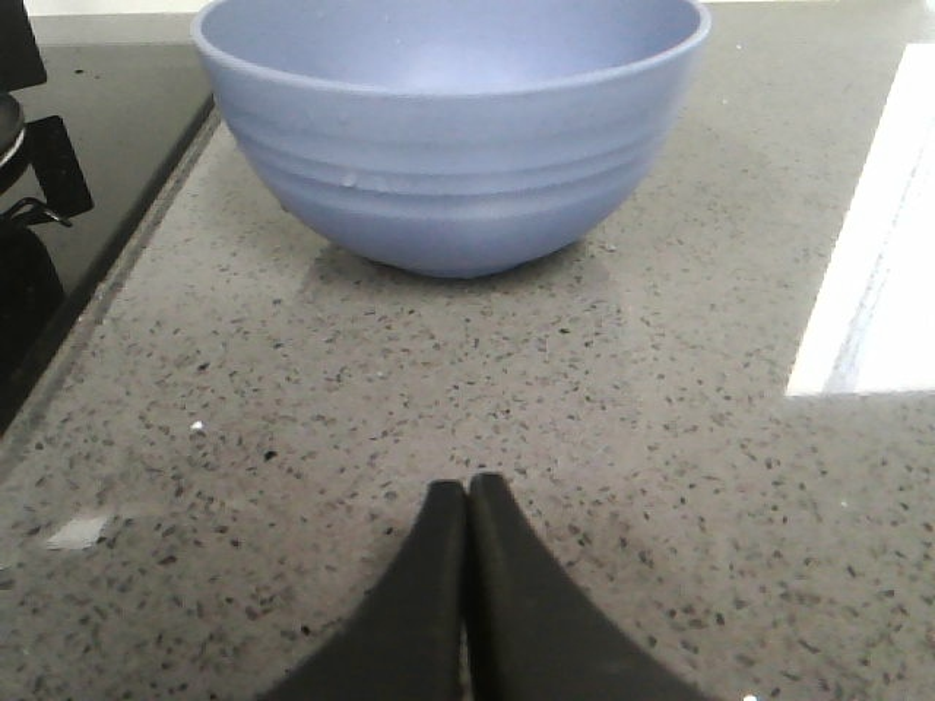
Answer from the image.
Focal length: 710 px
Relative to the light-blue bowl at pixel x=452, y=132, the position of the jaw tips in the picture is lower.
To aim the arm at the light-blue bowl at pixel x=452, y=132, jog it 0.4 centimeters left and 5.7 centimeters up.
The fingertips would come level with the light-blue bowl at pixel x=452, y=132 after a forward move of 7.5 centimeters.
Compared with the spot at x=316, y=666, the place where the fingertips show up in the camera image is higher.
